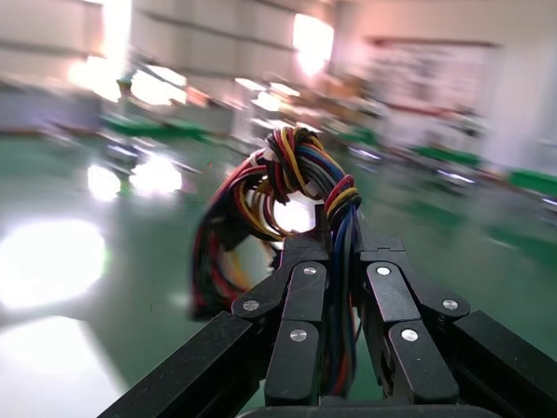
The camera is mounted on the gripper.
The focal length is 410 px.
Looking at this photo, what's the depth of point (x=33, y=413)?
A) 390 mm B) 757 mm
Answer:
B)
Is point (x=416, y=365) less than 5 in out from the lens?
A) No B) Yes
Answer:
B)
